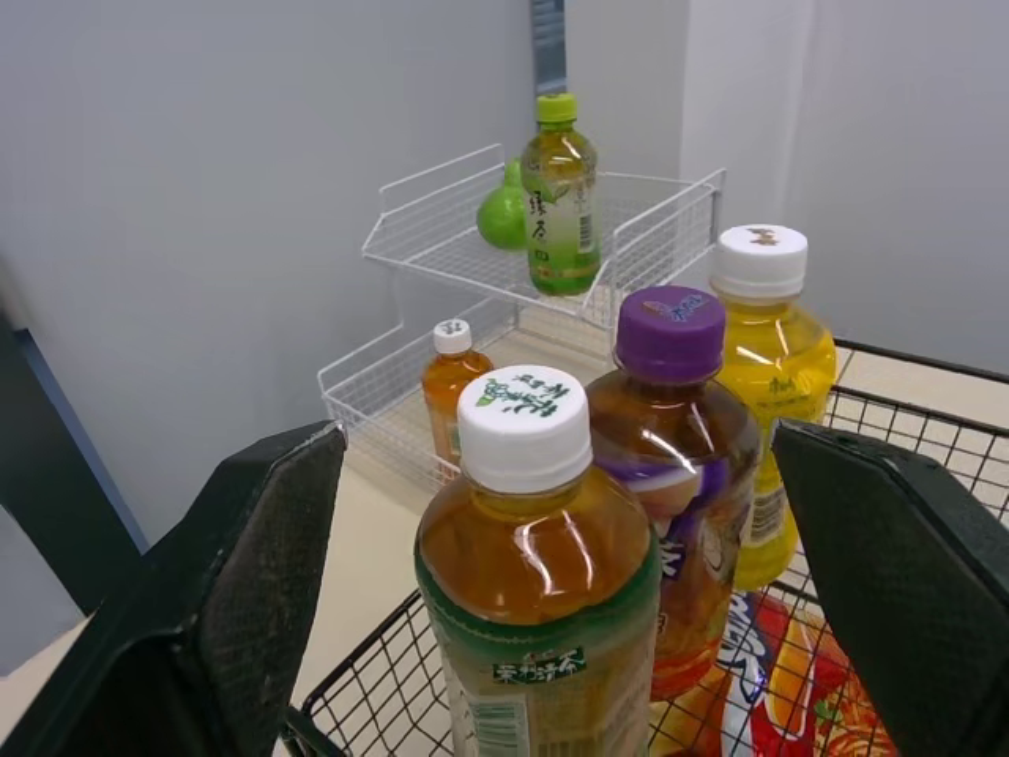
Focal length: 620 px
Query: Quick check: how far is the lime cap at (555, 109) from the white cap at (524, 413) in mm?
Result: 381
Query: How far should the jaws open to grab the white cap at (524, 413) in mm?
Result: 30
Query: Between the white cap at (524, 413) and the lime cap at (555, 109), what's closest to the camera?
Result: white cap
